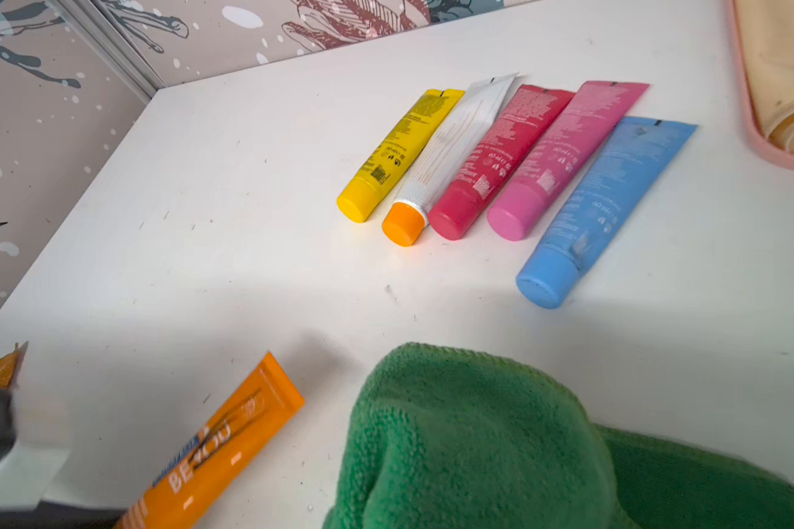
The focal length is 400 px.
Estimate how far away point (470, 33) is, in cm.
40.0
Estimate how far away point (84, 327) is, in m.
0.420
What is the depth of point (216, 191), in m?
0.444
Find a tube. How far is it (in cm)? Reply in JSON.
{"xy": [216, 459], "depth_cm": 20.8}
